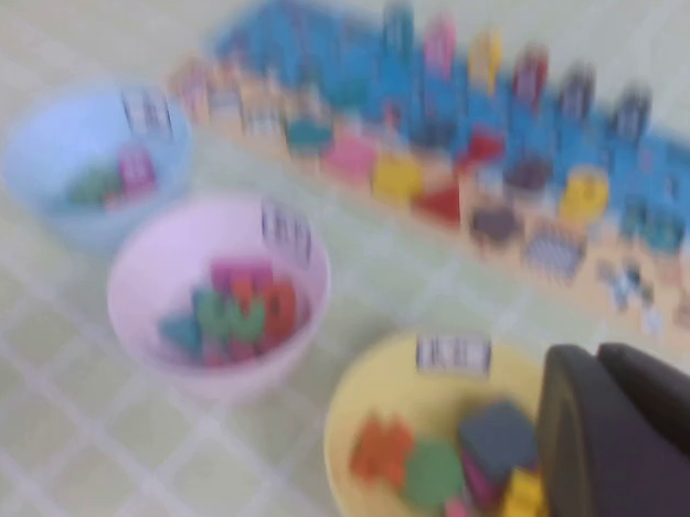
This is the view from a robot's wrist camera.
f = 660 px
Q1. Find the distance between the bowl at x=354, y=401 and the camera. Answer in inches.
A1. 13.4

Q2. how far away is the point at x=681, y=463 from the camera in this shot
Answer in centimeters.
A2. 7.6

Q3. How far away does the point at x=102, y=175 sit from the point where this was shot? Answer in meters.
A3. 0.503

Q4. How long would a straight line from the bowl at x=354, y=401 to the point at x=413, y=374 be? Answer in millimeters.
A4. 39

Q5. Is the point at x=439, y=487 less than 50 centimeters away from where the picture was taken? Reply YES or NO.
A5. YES

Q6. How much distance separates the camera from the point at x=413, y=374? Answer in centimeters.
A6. 36.0

